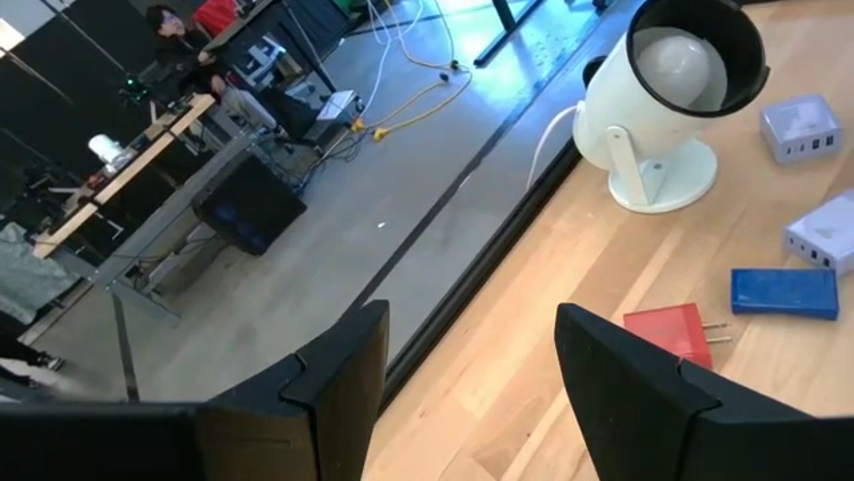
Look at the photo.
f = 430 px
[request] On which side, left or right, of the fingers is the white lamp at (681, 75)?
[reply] right
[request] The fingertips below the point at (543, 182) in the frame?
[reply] yes
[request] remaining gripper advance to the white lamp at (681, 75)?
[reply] approximately 0.276 meters
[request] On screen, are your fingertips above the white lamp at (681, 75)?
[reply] no
